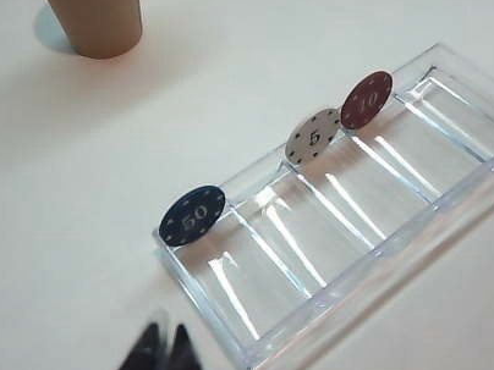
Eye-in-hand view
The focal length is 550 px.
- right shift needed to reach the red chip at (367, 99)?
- yes
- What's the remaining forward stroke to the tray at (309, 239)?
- 15.9 cm
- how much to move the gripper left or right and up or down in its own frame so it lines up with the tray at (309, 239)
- right by 5.5 cm and down by 11.3 cm
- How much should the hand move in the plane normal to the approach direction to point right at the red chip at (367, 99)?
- right by 9.1 cm and down by 6.0 cm
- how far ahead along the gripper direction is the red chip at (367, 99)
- 21.7 cm
